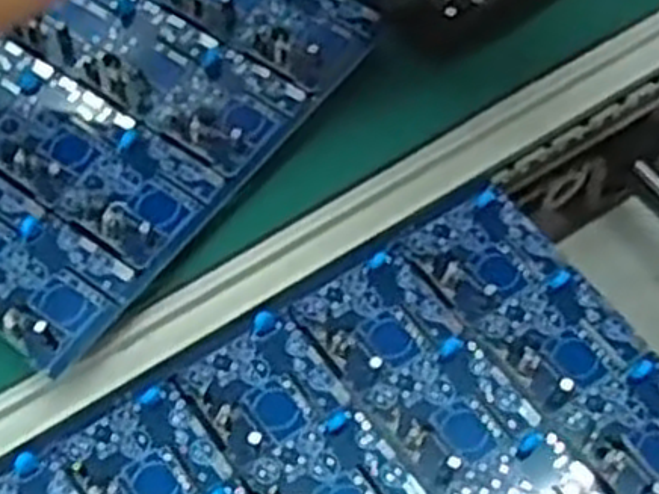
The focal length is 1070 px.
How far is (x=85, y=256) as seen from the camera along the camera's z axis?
0.369 metres

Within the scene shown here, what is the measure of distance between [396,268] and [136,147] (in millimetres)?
107

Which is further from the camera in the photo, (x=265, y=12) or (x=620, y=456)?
(x=265, y=12)

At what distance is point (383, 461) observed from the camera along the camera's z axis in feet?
1.208

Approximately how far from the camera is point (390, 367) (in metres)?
0.386

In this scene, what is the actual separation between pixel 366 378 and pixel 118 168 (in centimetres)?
11.8

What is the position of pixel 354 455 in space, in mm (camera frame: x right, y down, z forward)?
(8, 72, 369)

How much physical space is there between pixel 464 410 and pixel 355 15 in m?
0.162

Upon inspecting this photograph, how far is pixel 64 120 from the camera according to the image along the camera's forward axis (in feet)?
1.307

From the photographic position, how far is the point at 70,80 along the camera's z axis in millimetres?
409

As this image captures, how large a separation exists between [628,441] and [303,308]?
0.397ft

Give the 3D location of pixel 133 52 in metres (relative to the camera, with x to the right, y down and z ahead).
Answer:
(-0.076, -0.076, 0.416)

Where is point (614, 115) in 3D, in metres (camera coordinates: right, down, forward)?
(0.115, -0.053, 0.457)

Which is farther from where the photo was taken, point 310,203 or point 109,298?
point 310,203

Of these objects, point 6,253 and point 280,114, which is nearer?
point 6,253

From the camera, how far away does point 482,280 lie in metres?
0.408

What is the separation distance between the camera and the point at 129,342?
0.378 meters

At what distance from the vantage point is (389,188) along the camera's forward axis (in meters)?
0.423

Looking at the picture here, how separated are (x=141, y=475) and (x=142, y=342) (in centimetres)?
4.8

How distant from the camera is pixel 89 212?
37.8 centimetres

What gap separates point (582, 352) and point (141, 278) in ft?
0.521
